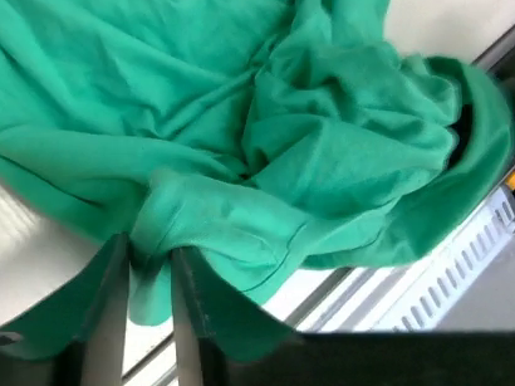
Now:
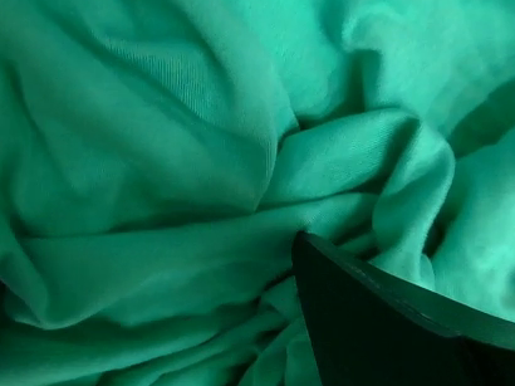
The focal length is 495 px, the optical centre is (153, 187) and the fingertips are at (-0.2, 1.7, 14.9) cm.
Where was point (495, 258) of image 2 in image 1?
[355, 17]
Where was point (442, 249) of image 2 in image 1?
[333, 13]
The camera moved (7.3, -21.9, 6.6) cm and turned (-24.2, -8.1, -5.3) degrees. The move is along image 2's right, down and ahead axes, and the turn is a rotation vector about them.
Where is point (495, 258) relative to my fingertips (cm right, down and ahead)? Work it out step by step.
Same point in image 1: (355, 17)
Lens distortion: small
With the camera's turn undone = (355, 17) rotated by (24.2, 8.1, 5.3) degrees = (555, -275)
Shift in y = -275 - 258 = -533 px
Pixels from centre = -275 - 187 = -462 px
Depth = (focal length × move down - pixels from centre × move ahead) / shift = (495 × (-21.9) - (-462) × 6.6) / (-533) = (-10840.5 - (-3049.2)) / (-533) = -7791.3 / (-533) = 14.6 cm
Right of the camera ≈ 10.3 cm
Down from the camera ≈ 2.1 cm
From the fingertips = (right, down, depth) - fingertips = (10.3, 2.1, 14.6) - (-0.2, 1.7, 14.9) = (10.5, 0.4, -0.3) cm
Would closing now pinch that exact spot? no
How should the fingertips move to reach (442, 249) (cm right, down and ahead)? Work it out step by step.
Same point in image 1: (333, 13)
Lens distortion: small
With the camera's turn undone = (333, 13) rotated by (24.2, 8.1, 5.3) degrees = (524, -283)
Shift in y = -283 - 249 = -532 px
Pixels from centre = -283 - 187 = -470 px
Depth = (focal length × move down - pixels from centre × move ahead) / shift = (495 × (-21.9) - (-470) × 6.6) / (-532) = (-10840.5 - (-3102)) / (-532) = -7738.5 / (-532) = 14.5 cm
Right of the camera = (x - centre x) × depth / focal length = (442 - 153) × 14.5 / 495 = 8.5 cm
Down from the camera = (y - centre y) × depth / focal length = (249 - 187) × 14.5 / 495 = 1.8 cm
From the fingertips = (right, down, depth) - fingertips = (8.5, 1.8, 14.5) - (-0.2, 1.7, 14.9) = (8.7, 0.1, -0.4) cm
Would closing now pinch that exact spot? no
